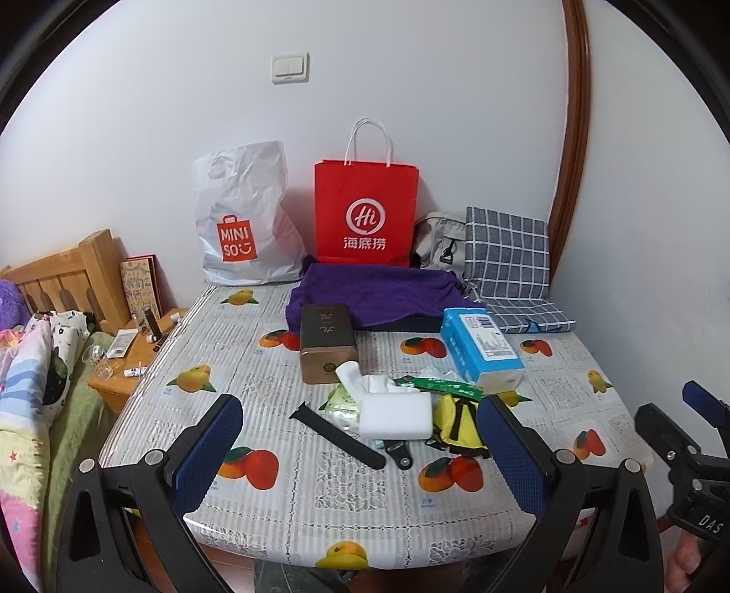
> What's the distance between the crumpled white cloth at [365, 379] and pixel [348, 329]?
Approx. 8.8 centimetres.
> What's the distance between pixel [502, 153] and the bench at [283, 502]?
Approx. 88.1 centimetres.
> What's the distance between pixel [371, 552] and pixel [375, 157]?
Approx. 75.5 centimetres.
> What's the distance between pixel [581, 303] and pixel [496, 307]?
Approx. 35.4 centimetres.
